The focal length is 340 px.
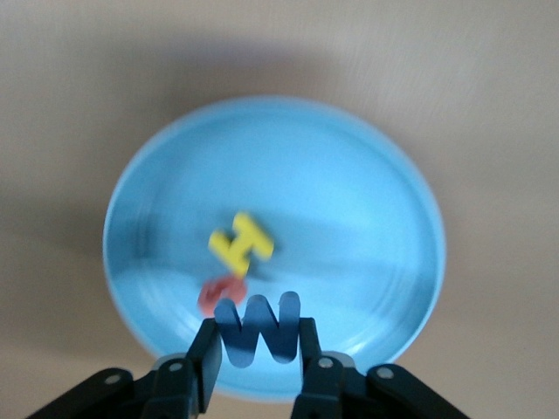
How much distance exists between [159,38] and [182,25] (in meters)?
0.015

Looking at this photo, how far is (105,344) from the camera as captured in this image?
0.835 ft

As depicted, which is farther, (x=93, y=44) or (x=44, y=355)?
(x=44, y=355)

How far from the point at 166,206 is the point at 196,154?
39 millimetres

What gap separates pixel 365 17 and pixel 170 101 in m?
0.111

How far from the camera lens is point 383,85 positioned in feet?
0.585

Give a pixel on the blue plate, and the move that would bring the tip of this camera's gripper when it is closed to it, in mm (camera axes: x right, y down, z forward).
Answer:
[367, 175], offset (58, -79, 22)

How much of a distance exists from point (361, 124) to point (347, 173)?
2.8cm

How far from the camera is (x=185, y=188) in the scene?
0.199 m

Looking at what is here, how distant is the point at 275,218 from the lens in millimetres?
204

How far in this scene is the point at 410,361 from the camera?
0.244 m

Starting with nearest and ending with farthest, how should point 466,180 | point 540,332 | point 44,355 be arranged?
point 466,180, point 540,332, point 44,355

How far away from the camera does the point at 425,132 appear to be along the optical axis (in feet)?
0.609

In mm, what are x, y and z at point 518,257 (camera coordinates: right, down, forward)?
(148, 29, 210)

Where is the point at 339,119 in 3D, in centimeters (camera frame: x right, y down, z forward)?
(3.2, -5.0, 18.6)

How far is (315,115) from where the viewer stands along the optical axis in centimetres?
16.7

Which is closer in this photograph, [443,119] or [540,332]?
[443,119]

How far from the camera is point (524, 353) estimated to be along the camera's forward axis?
23.6cm
